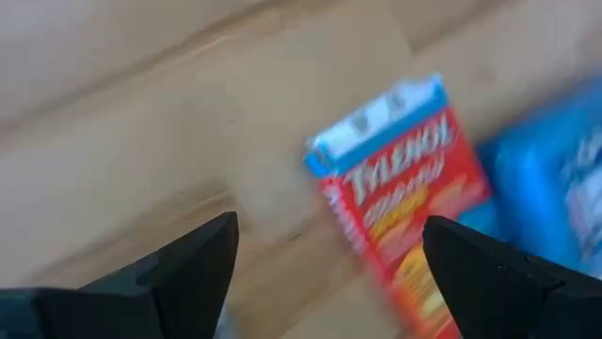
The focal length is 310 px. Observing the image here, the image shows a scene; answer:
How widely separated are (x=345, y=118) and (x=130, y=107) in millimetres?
113

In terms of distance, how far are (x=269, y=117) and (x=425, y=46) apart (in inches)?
4.37

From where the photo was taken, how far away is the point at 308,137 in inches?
6.77

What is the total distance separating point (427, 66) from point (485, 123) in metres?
0.059

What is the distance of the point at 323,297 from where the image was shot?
0.574 feet

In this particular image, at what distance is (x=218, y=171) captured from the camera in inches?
6.22

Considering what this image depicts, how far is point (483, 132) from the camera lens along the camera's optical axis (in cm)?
20.6

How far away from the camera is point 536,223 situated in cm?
18.8

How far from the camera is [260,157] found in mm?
165

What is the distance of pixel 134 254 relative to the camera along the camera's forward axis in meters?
0.146

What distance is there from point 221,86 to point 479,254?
0.137 m

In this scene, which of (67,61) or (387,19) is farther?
(387,19)

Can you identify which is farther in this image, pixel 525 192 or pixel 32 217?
pixel 525 192

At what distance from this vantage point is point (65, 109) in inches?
5.44

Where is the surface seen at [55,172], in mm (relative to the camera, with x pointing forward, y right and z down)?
(135, -111, 0)

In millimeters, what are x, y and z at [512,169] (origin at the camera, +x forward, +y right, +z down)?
(186, 129, -1)

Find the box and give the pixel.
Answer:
(401, 169)
